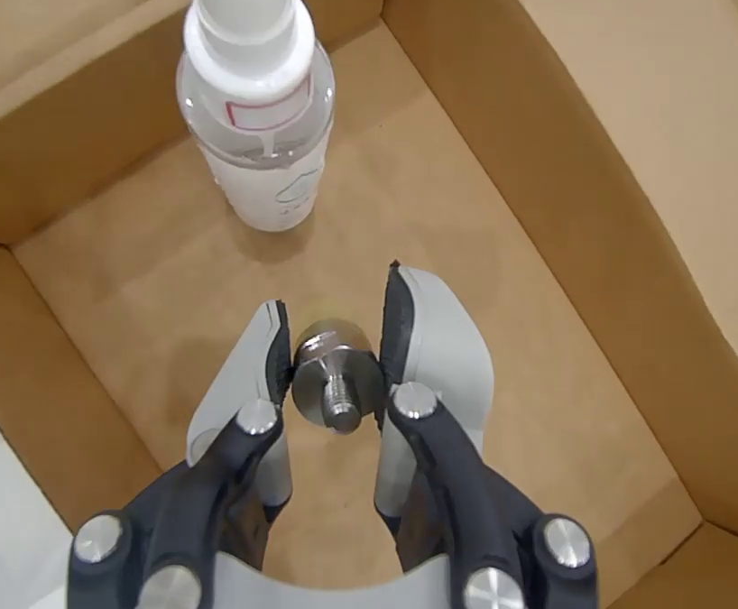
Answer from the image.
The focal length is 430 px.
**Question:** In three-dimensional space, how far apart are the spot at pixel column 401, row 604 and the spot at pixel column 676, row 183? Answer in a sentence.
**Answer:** Measured in 3D, the distance from the spot at pixel column 401, row 604 to the spot at pixel column 676, row 183 is 17.3cm.

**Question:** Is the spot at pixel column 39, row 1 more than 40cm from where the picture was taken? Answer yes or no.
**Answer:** no

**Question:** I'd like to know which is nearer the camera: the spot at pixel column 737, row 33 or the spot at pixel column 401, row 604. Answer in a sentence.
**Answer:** In the comparison between the spot at pixel column 737, row 33 and the spot at pixel column 401, row 604, the closer to the camera is the spot at pixel column 401, row 604.

